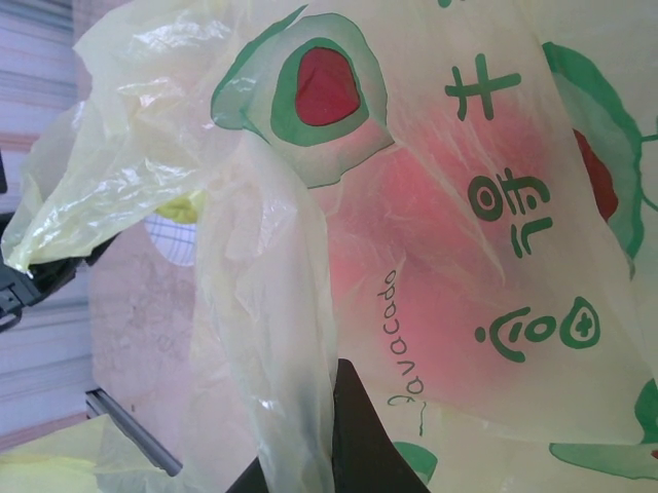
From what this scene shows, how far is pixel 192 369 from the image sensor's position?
1.370 feet

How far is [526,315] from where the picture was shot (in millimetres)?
171

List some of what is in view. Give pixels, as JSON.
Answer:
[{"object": "film", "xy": [410, 247]}]

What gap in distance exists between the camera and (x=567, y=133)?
15.7 centimetres

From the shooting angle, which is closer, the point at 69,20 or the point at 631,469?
the point at 631,469

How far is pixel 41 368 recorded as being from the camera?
728mm

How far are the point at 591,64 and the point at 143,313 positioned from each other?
1.734 feet

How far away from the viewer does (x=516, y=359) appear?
173 millimetres

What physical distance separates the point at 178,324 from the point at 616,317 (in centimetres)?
40.6

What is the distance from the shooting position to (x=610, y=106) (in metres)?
0.148

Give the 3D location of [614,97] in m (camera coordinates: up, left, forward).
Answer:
(0.054, -0.105, 0.147)

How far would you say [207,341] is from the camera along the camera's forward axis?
395 millimetres

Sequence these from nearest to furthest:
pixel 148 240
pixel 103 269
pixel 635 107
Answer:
pixel 635 107 < pixel 148 240 < pixel 103 269

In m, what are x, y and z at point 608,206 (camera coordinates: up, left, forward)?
(0.014, -0.106, 0.152)

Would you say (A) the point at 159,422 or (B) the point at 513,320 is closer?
(B) the point at 513,320

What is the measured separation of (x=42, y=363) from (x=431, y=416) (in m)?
0.788

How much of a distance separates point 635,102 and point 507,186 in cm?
5.1

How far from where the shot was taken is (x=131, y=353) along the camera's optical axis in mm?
569
